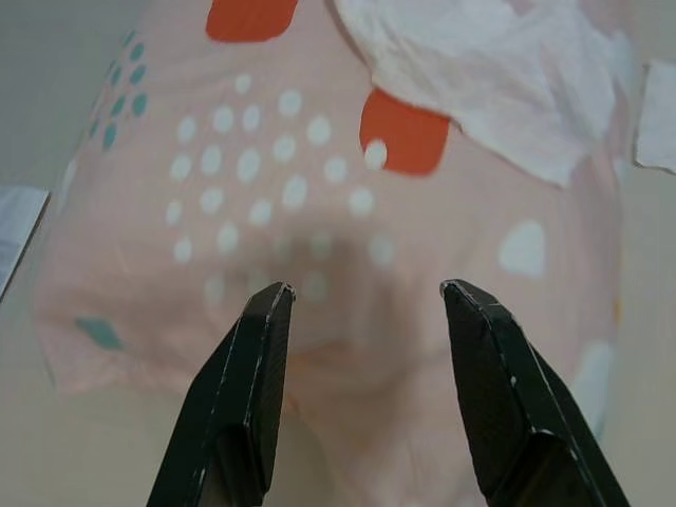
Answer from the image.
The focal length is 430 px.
[request] I need the actual distance from the point at (x=293, y=169) to the point at (x=271, y=331), not the on-screen one. Measure in inches. A rough figure will do.
[reply] About 5 inches, straight-line.
[request] I need the actual distance from the point at (x=90, y=355) to the point at (x=462, y=404), not the on-screen one. Measure in inches. A rough figure will do.
[reply] About 10 inches, straight-line.
[request] I need the actual distance from the point at (x=95, y=198) to the point at (x=300, y=150), not the on-screen one. Measure in inches. A rough figure will do.
[reply] About 5 inches, straight-line.
[request] Is the point at (x=242, y=92) nearer the camera than the point at (x=462, y=404), or is it the reverse?
[reply] The point at (x=462, y=404) sits closer.
[request] the depth at the point at (x=271, y=331) (inches)? A rough figure will do.
[reply] It's about 3 inches away.
